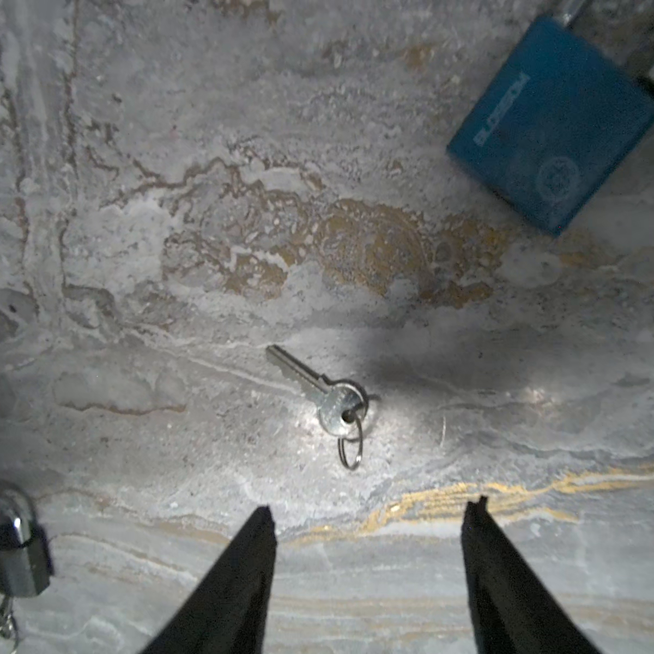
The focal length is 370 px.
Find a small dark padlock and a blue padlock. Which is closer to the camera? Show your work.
Small dark padlock: pixel (14, 557), depth ≈ 18.0 cm
Blue padlock: pixel (552, 127), depth ≈ 8.9 cm
Compare the depths: 8.9 < 18.0
Closer to the camera: blue padlock
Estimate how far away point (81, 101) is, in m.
0.13
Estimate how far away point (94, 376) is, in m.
0.16
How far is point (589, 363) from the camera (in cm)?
11.1
